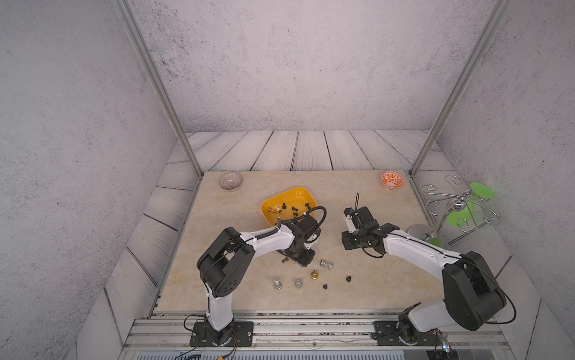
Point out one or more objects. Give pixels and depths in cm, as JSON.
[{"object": "metal wire rack", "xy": [455, 200], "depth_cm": 75.4}, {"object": "orange patterned ceramic bowl", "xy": [392, 180], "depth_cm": 116.6}, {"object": "silver chess piece", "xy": [277, 286], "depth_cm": 83.7}, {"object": "aluminium base rail", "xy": [318, 329], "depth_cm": 75.9}, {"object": "green disc metal stand", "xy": [462, 206], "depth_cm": 74.6}, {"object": "purple patterned glass bowl", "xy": [230, 181], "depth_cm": 116.7}]
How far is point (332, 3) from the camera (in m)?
0.721
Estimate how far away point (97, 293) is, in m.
0.626
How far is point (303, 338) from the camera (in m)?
0.739
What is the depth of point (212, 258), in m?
0.507
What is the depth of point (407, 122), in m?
1.048
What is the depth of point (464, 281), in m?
0.437
